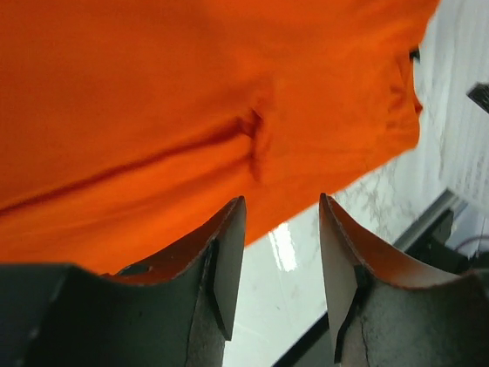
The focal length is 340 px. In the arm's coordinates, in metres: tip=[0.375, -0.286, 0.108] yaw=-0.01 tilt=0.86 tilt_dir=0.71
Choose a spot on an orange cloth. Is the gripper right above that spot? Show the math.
Orange cloth: at (177, 83)
Where the gripper would land: (188, 152)
Error right in the image ≈ -0.003 m
Error up in the image ≈ 0.043 m
Image right, in the arm's axes = (cos(yaw), sin(yaw)) = (cos(-0.01), sin(-0.01)) = (1.000, -0.010)
Image up, in the arm's axes = (-sin(yaw), cos(yaw)) = (0.010, 1.000)
Move = error right × image right + error up × image up = -0.003 × (1.000, -0.010) + 0.043 × (0.010, 1.000) = (-0.003, 0.043) m
Target = tip + move = (0.375, -0.286) + (-0.003, 0.043) = (0.372, -0.243) m
Distance to move = √((-0.003)² + 0.043²) = 0.043 m
Lined up (within 0.02 m)? 0.043 ≥ 0.02, so no
